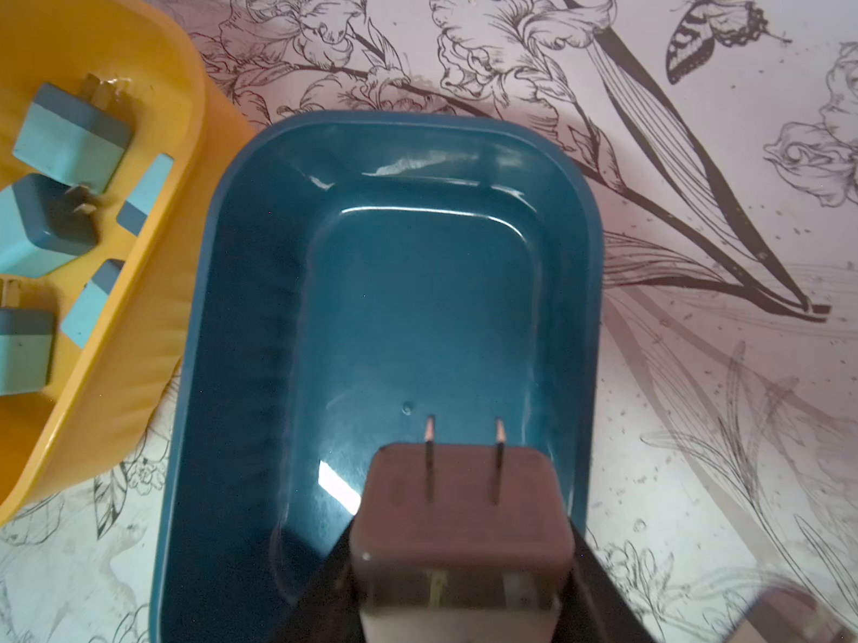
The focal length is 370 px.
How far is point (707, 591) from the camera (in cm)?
18.8
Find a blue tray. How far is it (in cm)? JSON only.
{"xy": [397, 294], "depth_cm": 21.3}
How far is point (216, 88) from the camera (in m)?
0.17
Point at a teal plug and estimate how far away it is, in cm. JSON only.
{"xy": [32, 222], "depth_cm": 20.4}
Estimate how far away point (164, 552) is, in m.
0.15
